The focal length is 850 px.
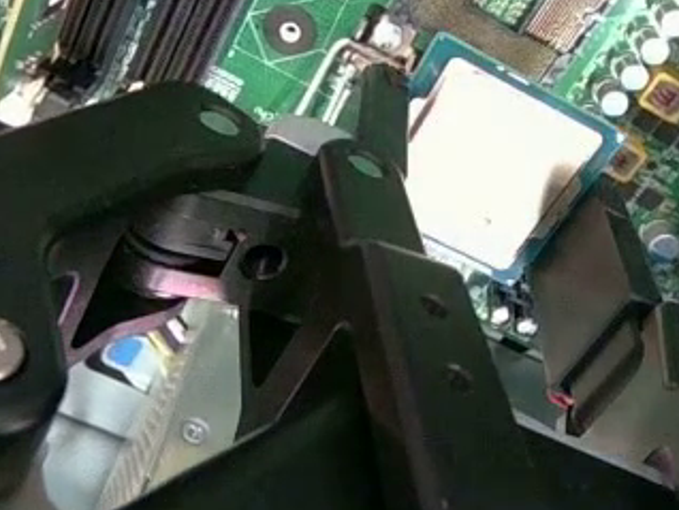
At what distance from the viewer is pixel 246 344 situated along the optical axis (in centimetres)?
11.1

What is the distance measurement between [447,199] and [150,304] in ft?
0.207

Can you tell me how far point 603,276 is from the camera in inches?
5.24

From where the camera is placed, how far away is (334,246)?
3.80 inches

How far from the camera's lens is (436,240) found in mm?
155

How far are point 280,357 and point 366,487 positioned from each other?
0.114ft

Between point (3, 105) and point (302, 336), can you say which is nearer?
point (302, 336)

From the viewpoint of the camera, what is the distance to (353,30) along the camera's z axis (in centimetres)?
19.2

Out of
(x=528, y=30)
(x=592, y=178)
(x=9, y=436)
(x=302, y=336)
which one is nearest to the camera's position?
(x=9, y=436)

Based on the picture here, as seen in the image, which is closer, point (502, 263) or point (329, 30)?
point (502, 263)

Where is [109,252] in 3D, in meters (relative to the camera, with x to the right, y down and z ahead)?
(-0.026, 0.000, 0.098)

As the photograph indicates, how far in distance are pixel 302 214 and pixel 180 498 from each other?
50 mm

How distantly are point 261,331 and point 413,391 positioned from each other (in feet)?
0.134

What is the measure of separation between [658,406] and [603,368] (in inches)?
0.87

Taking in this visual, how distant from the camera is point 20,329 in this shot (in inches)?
2.77

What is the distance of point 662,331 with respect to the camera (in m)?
0.115

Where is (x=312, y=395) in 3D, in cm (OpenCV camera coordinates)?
(-0.3, 1.5, 9.1)

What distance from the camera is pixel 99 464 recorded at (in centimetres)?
29.2

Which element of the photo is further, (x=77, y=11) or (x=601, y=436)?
(x=77, y=11)

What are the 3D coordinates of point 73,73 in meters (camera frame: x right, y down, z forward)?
(-0.061, -0.042, 0.198)

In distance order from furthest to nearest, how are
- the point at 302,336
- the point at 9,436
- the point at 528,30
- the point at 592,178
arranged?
1. the point at 528,30
2. the point at 592,178
3. the point at 302,336
4. the point at 9,436

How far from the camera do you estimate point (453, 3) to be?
185 millimetres

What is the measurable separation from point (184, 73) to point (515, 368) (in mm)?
123
